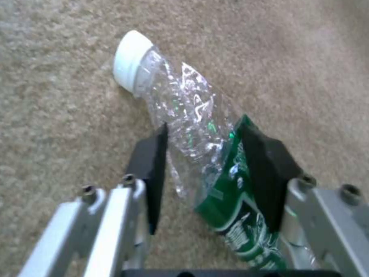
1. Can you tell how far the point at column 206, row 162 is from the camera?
13.8cm
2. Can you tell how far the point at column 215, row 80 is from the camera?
21.8cm
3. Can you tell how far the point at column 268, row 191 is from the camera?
9.4cm
